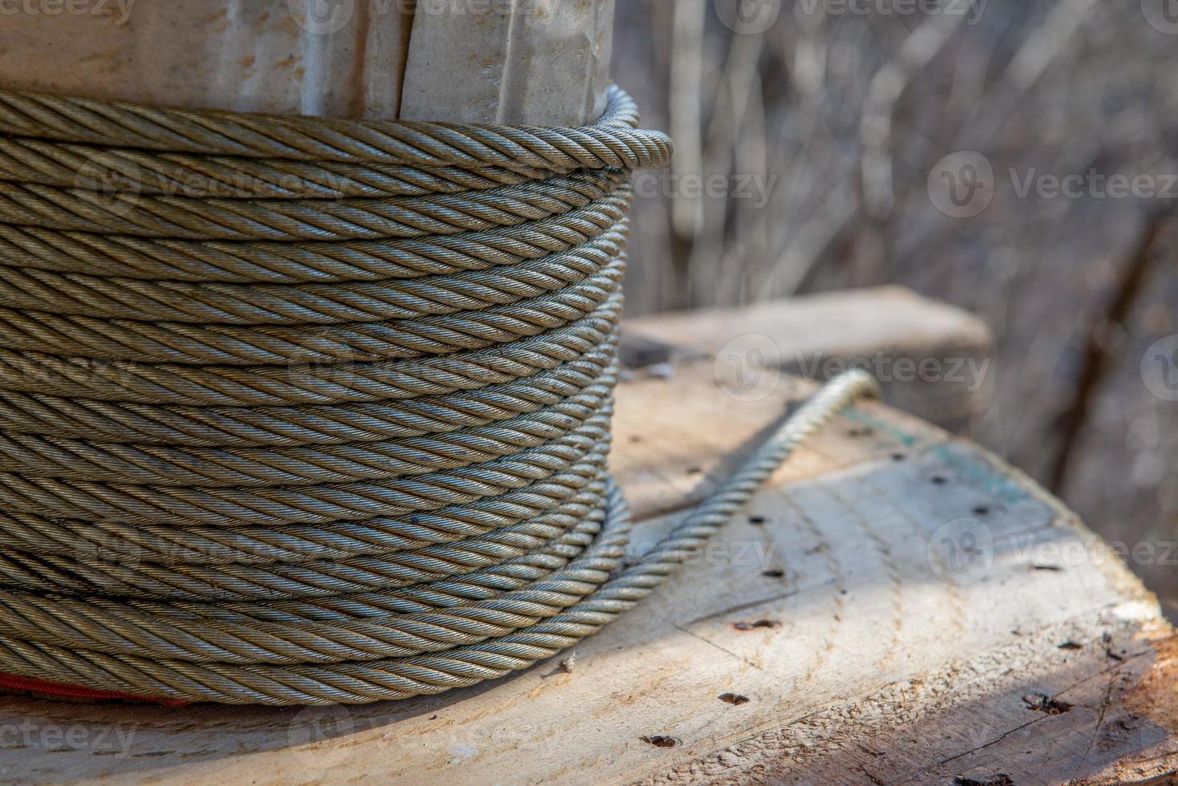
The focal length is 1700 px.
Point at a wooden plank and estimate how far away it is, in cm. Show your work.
Pixel: (856, 336)
Endpoints: (630, 322), (994, 368)
Span in the image = √((994 − 630)² + (368 − 322)²) = 367 px
Physical span ≈ 14.0 cm
Distance = focal length × physical span / span in the image = 1700 × 14.0 / 367 = 64.9 cm
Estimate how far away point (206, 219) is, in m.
0.39
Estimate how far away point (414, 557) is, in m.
0.42
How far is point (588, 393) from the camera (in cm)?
43.5
